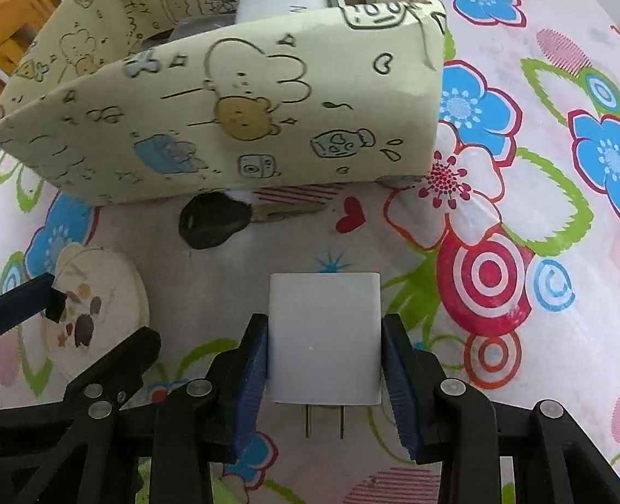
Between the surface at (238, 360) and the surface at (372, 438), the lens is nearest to the surface at (238, 360).
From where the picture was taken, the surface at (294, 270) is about 15.5 cm away.
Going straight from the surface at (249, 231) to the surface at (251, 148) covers 5.1 cm.
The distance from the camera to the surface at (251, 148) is 12.1 cm.
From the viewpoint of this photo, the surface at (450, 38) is 17.9 cm away.
